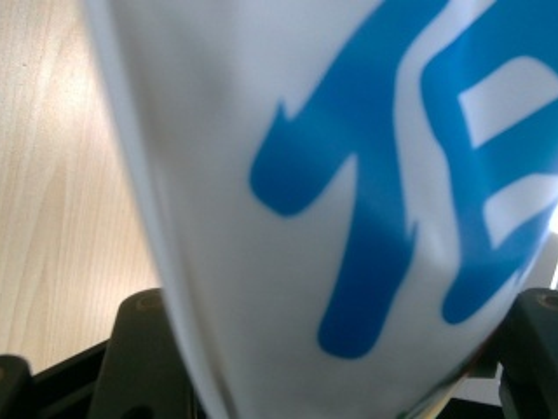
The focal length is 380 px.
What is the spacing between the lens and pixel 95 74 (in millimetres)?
198

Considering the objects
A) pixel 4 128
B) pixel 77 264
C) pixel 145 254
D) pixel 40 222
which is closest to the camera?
pixel 4 128

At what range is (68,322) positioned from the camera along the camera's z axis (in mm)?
224

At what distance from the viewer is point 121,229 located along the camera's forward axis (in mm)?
263

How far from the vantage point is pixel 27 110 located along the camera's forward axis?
6.29 inches

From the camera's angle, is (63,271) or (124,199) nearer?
(63,271)

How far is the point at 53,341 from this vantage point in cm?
21.1

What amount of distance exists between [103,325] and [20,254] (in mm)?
112

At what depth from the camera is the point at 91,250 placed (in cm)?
23.1

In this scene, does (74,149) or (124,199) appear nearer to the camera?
(74,149)

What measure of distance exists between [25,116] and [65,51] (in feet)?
0.121

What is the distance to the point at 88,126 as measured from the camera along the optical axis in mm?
202

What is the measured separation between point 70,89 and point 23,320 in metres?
0.112

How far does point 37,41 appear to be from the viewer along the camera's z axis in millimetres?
157

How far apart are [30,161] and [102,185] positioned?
61 millimetres

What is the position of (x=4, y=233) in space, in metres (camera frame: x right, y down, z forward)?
(-0.114, 0.010, 0.161)

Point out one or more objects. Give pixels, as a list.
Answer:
- pouch (344, 191)

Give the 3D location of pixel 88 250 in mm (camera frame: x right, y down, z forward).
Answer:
(-112, 24, 227)
